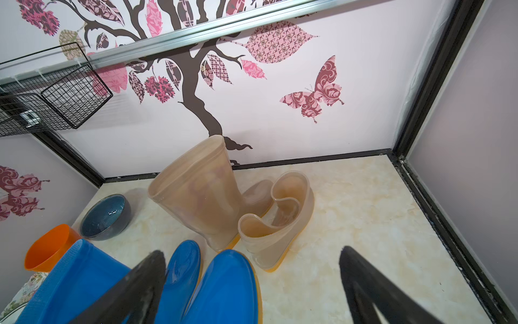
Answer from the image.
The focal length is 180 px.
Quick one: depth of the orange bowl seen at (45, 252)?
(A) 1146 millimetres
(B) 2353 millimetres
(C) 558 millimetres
(C) 558 millimetres
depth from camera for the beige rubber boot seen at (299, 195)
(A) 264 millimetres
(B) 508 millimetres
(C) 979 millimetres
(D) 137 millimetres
(A) 264 millimetres
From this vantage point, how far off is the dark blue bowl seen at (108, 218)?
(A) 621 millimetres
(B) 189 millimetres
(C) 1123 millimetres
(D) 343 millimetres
(A) 621 millimetres
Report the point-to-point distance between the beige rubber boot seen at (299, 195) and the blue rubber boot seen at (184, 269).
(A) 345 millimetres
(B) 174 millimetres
(A) 345 millimetres
